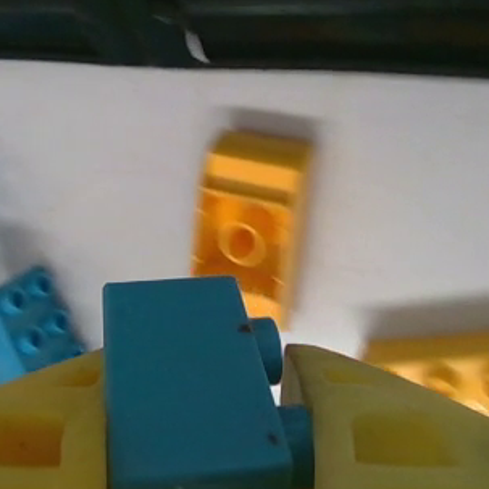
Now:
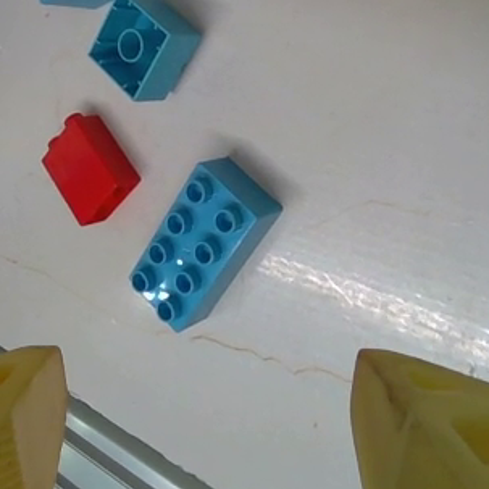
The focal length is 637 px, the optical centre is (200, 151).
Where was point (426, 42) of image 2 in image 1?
out of view
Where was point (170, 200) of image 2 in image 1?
out of view
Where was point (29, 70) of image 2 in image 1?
out of view
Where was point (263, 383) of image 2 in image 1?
out of view
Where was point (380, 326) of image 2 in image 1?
out of view
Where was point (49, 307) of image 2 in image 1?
out of view
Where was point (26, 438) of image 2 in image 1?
on the gripper
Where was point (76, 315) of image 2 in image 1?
out of view
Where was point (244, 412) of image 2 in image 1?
out of view
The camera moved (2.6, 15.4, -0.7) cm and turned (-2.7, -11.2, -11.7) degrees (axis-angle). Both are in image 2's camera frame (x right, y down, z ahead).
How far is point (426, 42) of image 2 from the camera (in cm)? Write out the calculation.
In image 1: out of view, so can't triangulate
Estimated depth ≈ 20.0 cm
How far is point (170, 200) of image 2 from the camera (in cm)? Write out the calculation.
In image 1: out of view, so can't triangulate
Estimated depth ≈ 26.9 cm
